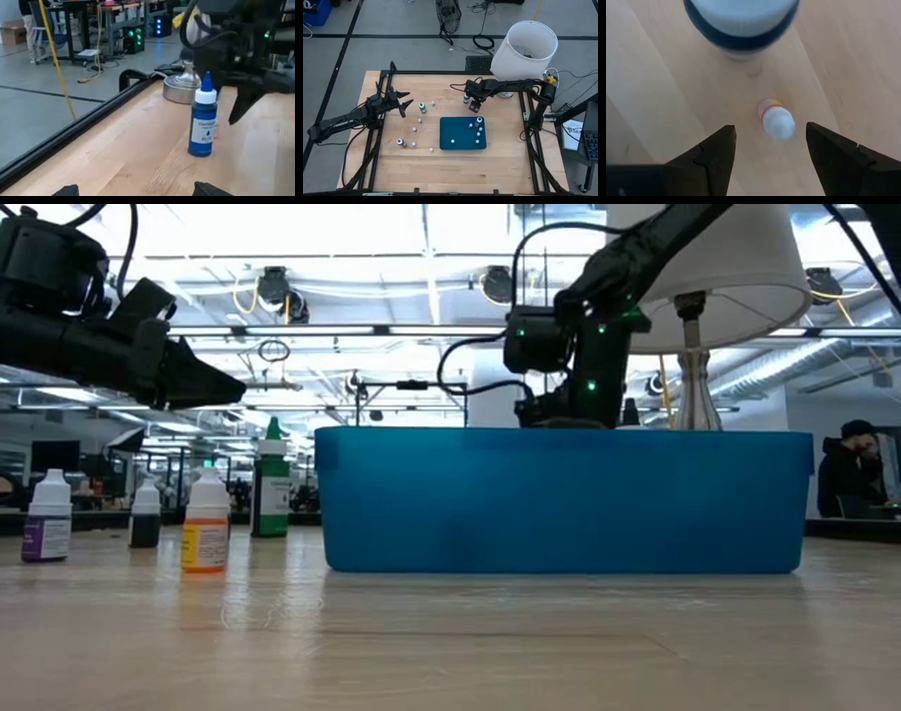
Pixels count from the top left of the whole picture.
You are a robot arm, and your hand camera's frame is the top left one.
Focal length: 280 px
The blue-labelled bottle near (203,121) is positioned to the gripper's right.
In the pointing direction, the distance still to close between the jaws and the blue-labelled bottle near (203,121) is 27.5 cm.
